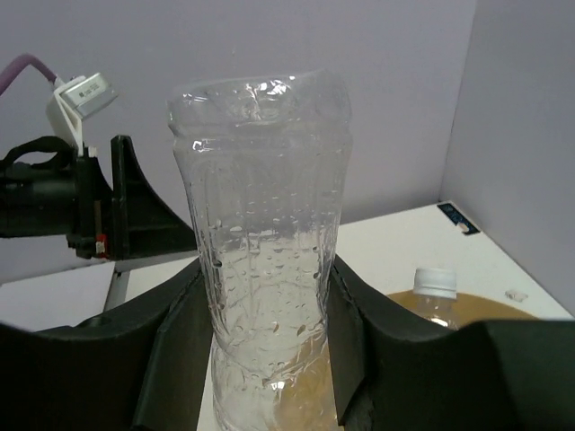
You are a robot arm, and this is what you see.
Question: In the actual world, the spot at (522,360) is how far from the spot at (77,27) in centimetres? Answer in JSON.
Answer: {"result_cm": 62}

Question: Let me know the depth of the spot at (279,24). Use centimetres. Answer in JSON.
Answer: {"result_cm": 54}

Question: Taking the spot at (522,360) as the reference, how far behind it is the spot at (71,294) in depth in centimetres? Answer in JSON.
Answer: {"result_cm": 63}

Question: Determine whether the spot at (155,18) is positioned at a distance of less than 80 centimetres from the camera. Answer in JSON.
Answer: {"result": true}

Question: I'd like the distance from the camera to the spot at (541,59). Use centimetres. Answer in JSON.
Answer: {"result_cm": 50}

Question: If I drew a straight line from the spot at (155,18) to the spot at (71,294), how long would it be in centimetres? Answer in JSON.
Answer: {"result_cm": 51}

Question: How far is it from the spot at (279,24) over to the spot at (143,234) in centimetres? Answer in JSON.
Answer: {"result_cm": 42}

